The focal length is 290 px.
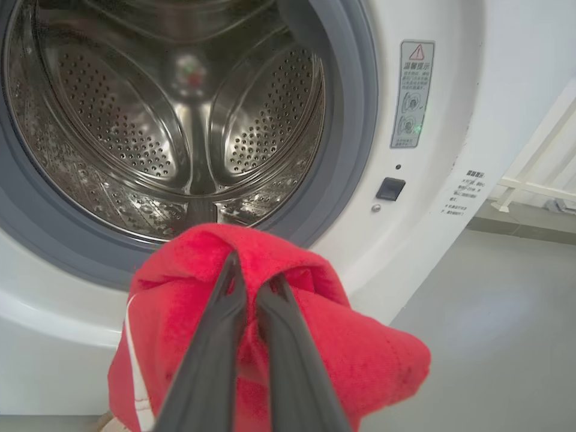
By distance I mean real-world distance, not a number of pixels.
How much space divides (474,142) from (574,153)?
1.726m

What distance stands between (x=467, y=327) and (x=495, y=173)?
3.048 ft

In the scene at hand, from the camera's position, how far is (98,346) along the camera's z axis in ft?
1.005

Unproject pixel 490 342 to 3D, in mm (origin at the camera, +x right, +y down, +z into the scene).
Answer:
(657, 412, 987)

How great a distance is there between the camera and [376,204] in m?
0.300

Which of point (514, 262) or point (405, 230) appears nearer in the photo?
point (405, 230)

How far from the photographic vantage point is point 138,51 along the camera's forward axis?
496 millimetres

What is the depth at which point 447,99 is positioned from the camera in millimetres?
249

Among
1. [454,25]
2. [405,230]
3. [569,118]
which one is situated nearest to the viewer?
[454,25]

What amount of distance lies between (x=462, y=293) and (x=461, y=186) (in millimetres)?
1071

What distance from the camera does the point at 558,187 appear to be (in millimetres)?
1596

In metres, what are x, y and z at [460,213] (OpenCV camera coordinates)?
(0.167, -0.002, 0.303)

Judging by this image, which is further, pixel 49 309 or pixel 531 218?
pixel 531 218

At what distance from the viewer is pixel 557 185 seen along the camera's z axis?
1.583 metres

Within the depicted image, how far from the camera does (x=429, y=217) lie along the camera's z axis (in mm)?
301

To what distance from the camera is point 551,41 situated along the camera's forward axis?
8.48 inches

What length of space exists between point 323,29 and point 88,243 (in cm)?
28.2

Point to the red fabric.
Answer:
[359,354]
